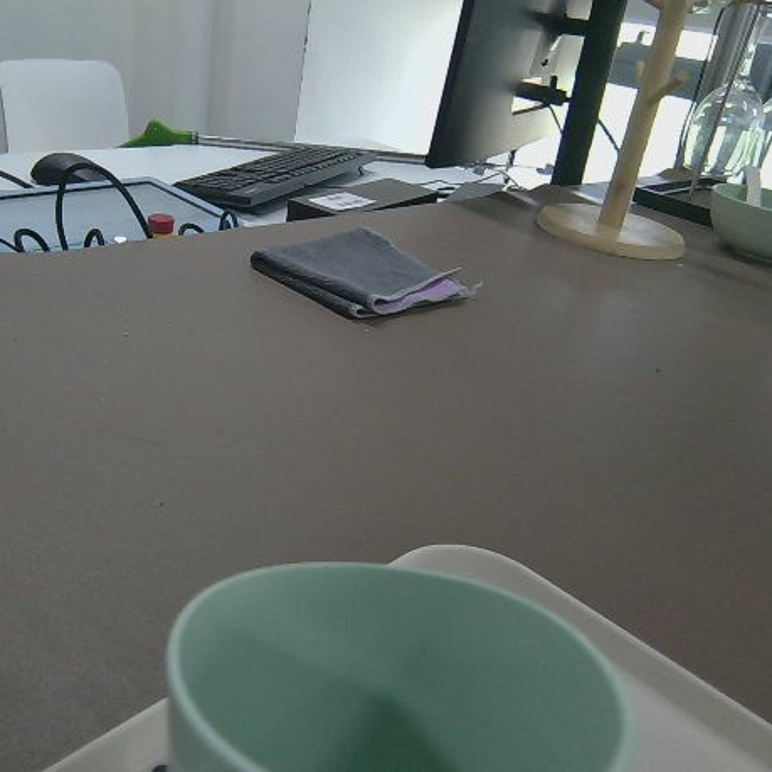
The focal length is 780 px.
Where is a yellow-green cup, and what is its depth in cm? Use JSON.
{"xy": [308, 666], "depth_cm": 15.8}
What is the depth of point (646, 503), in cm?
37.2
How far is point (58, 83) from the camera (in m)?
1.867
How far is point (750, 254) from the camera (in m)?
0.790
